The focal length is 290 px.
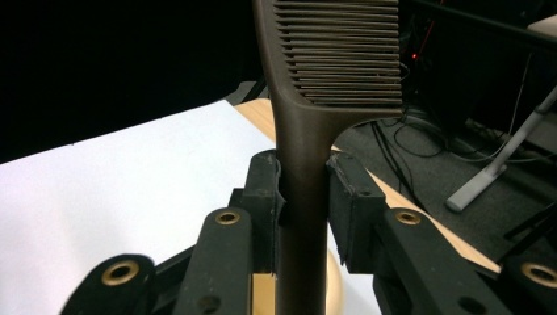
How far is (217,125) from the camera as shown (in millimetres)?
463

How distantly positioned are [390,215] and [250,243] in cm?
3.5

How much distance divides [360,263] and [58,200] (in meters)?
0.372

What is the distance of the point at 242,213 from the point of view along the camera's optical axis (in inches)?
2.88

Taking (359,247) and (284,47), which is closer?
(359,247)

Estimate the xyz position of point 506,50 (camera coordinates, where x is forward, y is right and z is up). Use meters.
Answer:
(1.151, 0.928, 0.433)

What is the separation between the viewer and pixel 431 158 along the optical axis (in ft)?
4.931

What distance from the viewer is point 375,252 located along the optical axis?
2.94 inches

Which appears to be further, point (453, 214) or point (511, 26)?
point (453, 214)

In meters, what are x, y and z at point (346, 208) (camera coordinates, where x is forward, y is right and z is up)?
(0.078, 0.019, -0.014)

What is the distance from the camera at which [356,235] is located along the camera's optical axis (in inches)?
2.98

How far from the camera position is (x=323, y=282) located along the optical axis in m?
0.107

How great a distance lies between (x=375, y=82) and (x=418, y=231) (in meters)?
0.056

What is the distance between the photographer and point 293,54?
0.318 feet

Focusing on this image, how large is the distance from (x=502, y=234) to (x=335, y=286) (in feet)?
4.406

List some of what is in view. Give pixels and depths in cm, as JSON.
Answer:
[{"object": "dark brown comb", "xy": [302, 151], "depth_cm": 9.6}]

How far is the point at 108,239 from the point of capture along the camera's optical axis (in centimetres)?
29.6

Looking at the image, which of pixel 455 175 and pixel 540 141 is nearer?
pixel 540 141
